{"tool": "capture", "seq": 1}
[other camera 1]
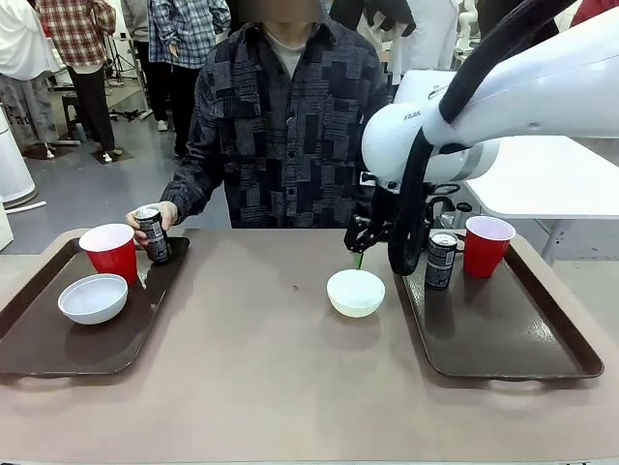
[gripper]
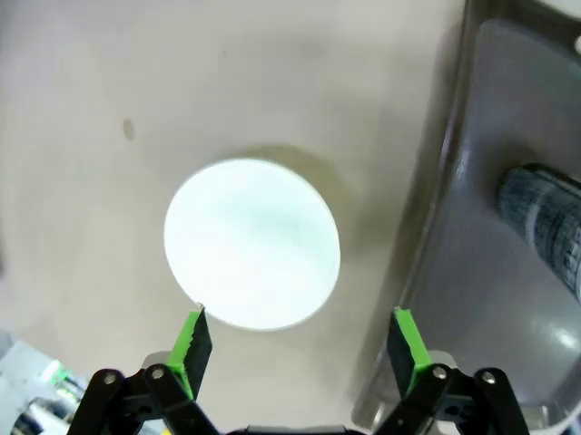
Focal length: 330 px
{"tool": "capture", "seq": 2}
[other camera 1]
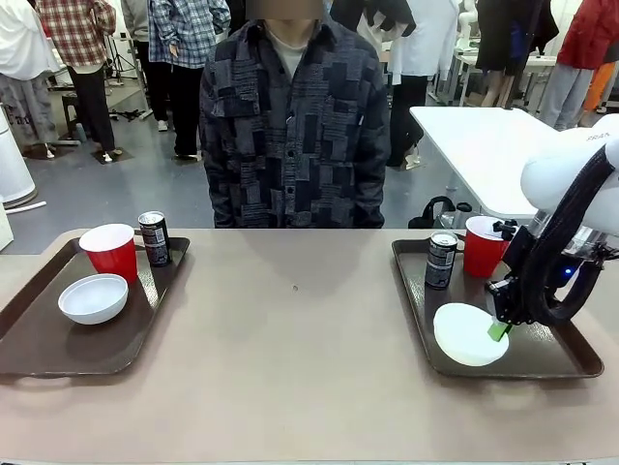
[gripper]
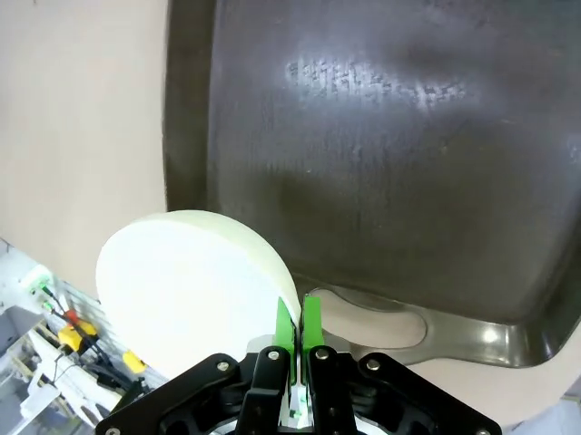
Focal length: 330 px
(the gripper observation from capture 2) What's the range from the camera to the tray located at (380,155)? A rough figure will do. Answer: 177mm.
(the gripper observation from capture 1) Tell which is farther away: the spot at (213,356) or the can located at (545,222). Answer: The spot at (213,356).
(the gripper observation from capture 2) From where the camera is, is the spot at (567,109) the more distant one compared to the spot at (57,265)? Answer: Nope.
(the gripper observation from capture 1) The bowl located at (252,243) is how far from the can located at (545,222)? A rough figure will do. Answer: 164mm.
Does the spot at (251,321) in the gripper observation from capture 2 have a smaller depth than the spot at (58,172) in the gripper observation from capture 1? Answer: Yep.
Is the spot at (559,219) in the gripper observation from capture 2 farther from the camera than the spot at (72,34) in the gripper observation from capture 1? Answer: Nope.
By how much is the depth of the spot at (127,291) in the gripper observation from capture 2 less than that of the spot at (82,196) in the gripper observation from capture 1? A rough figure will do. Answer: 106mm.
